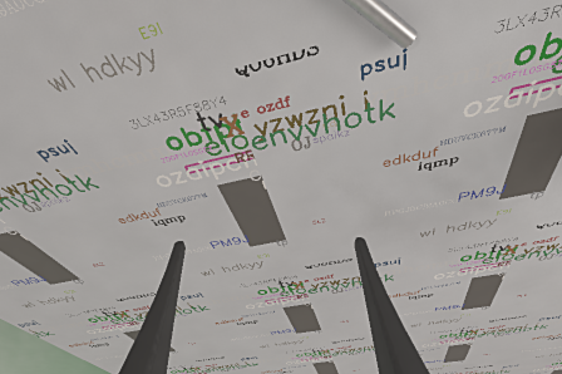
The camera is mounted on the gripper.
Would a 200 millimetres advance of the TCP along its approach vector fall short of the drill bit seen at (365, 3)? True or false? false
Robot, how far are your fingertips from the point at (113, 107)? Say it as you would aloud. one hundred thirty-five millimetres
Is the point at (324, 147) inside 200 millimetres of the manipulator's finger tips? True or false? true
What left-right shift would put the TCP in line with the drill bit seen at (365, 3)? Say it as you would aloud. forty-five millimetres to the right
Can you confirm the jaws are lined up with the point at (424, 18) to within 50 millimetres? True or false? false
